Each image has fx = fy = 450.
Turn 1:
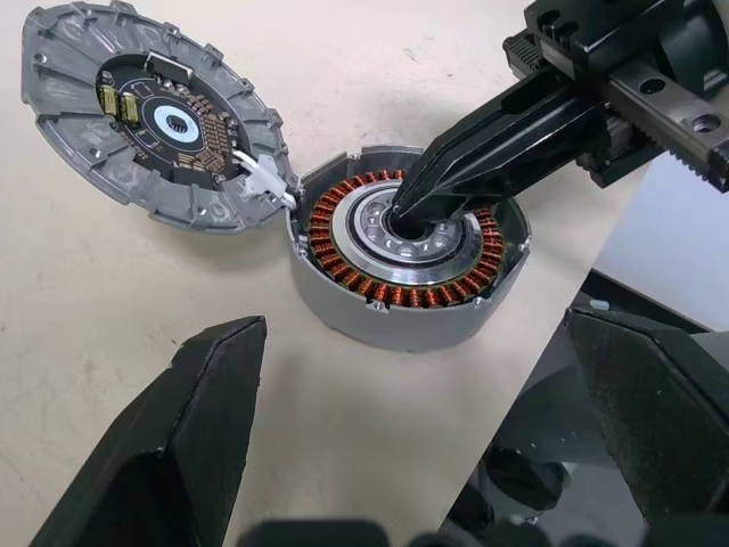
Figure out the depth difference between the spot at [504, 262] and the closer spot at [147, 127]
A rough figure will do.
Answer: approx. 3 centimetres
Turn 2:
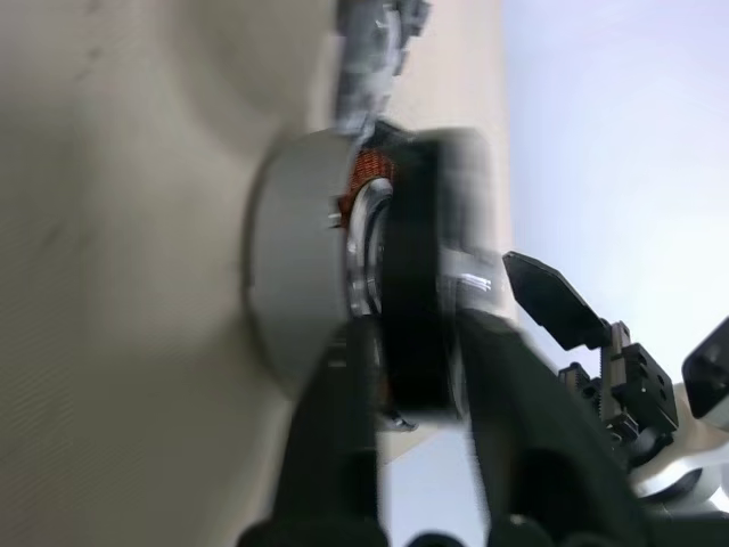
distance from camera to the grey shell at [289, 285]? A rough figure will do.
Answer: approx. 11 centimetres
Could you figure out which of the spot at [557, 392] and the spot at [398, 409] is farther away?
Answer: the spot at [398, 409]
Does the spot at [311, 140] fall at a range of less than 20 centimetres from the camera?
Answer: yes
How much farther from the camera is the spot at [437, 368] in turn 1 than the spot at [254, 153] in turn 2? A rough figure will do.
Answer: 5 centimetres
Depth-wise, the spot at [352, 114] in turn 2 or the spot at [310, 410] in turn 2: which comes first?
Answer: the spot at [310, 410] in turn 2
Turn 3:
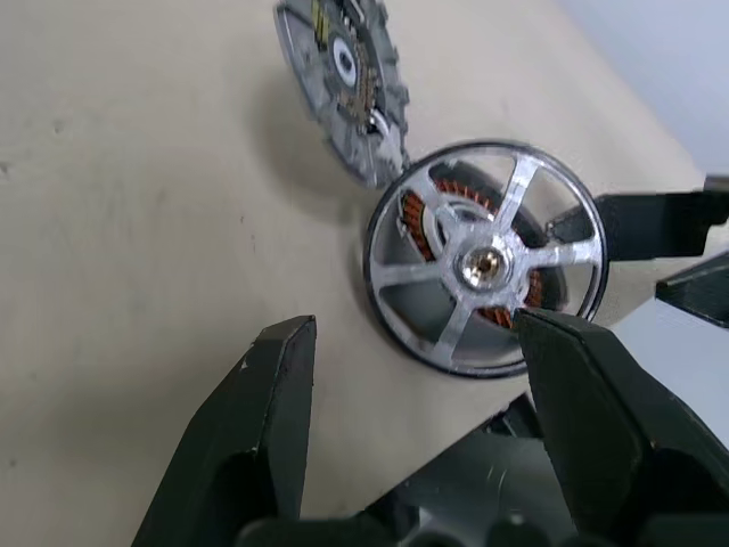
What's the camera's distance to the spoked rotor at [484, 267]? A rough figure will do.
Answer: approx. 16 centimetres
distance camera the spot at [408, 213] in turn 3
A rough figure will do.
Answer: approx. 17 centimetres
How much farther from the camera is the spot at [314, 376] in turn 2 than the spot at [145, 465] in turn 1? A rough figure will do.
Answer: 2 centimetres
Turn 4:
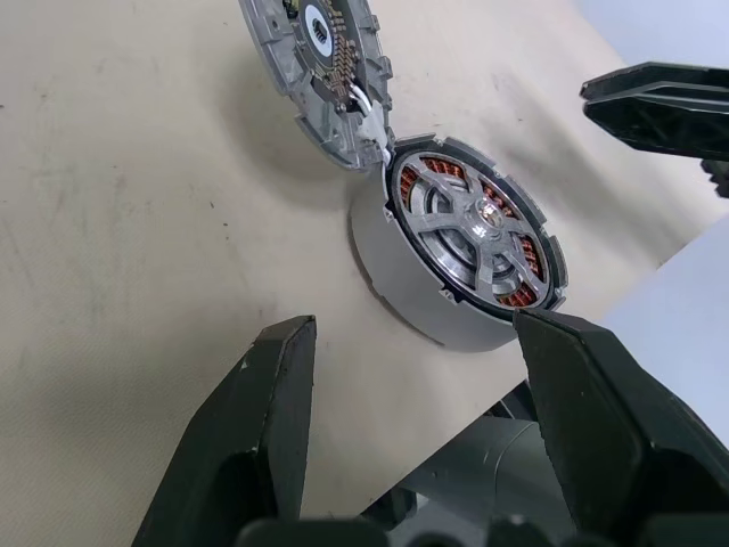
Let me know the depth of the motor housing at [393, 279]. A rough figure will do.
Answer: approx. 16 centimetres
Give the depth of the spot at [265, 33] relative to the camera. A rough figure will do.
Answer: approx. 11 centimetres
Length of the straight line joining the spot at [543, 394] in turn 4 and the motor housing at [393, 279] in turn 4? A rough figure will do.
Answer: approx. 8 centimetres
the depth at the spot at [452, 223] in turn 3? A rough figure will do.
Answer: approx. 16 centimetres
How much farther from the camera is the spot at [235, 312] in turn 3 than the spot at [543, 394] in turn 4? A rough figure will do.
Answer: 5 centimetres
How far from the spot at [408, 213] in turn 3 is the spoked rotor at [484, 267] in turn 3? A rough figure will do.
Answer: approx. 3 centimetres
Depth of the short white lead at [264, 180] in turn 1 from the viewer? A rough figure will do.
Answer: approx. 15 centimetres
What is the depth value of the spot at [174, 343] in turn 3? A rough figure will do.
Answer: approx. 13 centimetres
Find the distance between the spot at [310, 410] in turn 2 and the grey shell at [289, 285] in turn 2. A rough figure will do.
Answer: approx. 4 centimetres
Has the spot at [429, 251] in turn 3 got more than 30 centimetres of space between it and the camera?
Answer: no
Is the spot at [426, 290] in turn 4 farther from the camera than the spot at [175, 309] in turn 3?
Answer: yes
